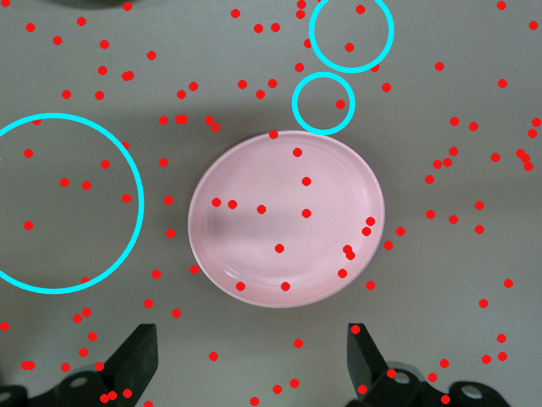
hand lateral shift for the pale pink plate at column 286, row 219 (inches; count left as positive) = -0.9
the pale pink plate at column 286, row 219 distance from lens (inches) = 13.8
